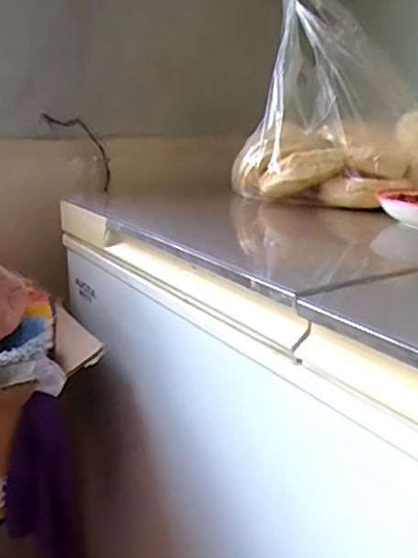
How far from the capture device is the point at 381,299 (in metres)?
0.886

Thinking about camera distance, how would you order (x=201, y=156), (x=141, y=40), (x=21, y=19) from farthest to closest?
(x=201, y=156) → (x=141, y=40) → (x=21, y=19)

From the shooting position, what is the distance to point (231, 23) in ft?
3.802

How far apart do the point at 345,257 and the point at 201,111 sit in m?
0.534

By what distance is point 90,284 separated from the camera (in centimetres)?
79.8

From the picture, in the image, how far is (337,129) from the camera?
0.788m

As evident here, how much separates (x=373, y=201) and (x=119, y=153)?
1.583ft

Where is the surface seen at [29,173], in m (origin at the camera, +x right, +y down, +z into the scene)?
(-0.290, -0.171, 0.921)

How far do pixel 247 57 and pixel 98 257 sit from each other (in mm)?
653

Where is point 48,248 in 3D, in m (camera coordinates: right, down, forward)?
(-0.271, -0.052, 0.963)

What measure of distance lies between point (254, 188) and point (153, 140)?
0.343 metres

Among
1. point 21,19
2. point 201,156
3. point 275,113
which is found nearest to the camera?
point 275,113

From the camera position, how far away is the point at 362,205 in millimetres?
771

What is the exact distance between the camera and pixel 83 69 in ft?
3.201

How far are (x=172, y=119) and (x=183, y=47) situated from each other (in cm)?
13.8

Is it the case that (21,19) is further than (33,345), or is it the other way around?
(21,19)

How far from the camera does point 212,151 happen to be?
117.3 cm

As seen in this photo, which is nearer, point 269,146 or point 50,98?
point 269,146

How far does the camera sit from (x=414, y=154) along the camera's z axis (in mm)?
809

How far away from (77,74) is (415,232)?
0.614 metres

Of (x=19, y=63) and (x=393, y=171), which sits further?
(x=19, y=63)

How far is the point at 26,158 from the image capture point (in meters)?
0.927

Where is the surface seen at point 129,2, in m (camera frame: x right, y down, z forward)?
(-0.141, -0.488, 1.008)
